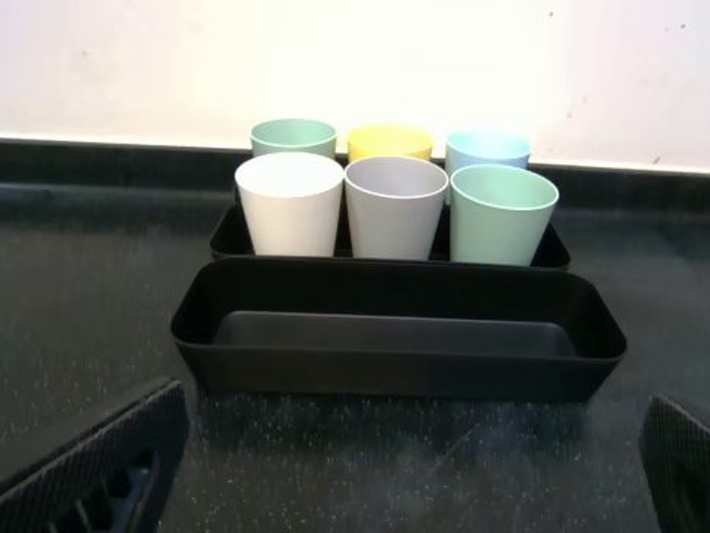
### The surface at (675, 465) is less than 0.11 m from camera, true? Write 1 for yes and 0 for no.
1

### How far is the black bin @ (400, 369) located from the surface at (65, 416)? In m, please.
~0.187 m

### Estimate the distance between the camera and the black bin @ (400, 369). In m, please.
~0.264 m

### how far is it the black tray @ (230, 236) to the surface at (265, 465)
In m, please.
~0.195 m

